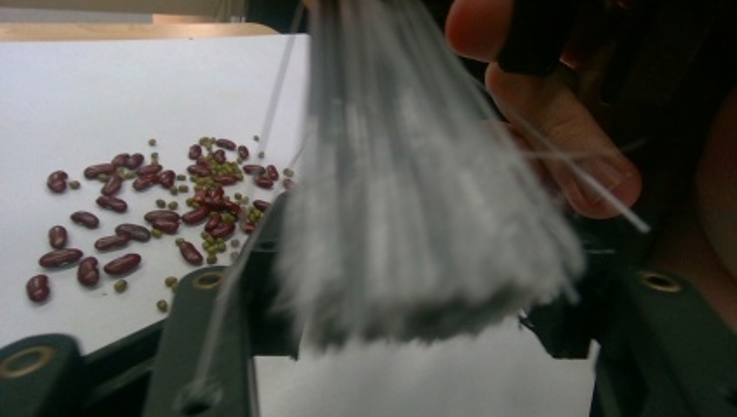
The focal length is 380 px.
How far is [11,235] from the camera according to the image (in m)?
0.181

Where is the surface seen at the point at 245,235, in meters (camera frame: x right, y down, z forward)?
(-0.073, 0.016, 0.224)

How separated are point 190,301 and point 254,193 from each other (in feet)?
0.645

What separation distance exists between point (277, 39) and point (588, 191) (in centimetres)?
52.2

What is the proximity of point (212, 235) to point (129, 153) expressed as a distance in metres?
0.097

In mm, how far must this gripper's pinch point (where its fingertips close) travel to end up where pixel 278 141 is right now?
230

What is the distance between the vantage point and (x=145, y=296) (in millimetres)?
176

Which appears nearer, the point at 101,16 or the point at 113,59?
the point at 113,59

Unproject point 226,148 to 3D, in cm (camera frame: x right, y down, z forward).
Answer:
(-10.8, -4.6, 28.7)

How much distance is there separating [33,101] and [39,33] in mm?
187

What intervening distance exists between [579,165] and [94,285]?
203mm

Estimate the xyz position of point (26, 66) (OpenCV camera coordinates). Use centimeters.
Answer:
(-27.1, -11.3, 29.8)

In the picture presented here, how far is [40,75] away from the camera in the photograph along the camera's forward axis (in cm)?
29.4

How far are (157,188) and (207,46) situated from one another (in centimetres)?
27.4

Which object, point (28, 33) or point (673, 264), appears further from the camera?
point (28, 33)

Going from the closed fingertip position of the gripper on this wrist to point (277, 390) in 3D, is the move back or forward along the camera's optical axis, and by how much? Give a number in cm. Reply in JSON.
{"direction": "forward", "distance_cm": 4.9}

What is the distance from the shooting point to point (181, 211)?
0.225 meters

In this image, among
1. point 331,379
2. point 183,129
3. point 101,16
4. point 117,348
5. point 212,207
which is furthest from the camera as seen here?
point 101,16

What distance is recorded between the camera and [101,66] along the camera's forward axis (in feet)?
1.090

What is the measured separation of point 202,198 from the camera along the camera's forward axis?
9.19 inches

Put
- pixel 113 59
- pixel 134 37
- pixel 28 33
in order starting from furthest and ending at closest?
pixel 134 37 → pixel 28 33 → pixel 113 59

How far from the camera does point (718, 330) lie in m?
0.055

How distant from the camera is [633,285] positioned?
6.6cm

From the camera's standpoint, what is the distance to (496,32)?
0.304 feet

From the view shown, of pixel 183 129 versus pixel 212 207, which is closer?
pixel 212 207

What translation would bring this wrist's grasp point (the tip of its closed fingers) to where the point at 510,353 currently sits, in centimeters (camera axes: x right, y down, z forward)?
(6.9, 7.9, 9.8)

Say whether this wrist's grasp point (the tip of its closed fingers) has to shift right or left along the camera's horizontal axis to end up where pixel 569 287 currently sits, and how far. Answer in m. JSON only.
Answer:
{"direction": "right", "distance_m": 0.029}
